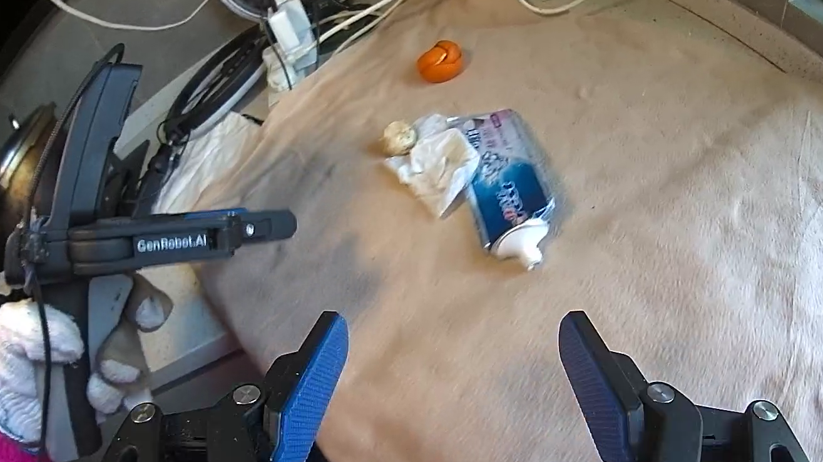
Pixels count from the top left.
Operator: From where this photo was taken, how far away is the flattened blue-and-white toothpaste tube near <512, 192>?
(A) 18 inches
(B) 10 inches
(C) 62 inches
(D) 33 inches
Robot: B
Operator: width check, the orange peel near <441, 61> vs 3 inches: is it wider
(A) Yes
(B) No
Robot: B
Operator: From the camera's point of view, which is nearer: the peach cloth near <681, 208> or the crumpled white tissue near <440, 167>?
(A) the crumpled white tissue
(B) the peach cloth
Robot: B
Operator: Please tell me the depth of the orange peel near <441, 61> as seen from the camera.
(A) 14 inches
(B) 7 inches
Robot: A
